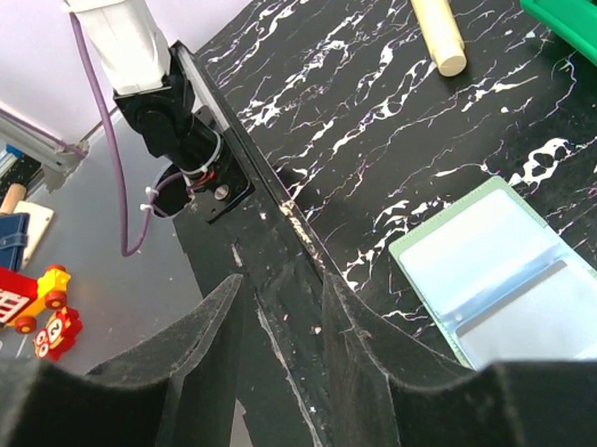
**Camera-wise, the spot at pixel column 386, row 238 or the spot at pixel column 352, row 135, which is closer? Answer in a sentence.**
Pretty sure it's the spot at pixel column 386, row 238.

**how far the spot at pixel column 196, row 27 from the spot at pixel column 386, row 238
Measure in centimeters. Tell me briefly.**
Approximately 56.4 cm.

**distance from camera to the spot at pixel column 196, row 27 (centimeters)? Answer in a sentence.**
It's about 75.6 cm away.

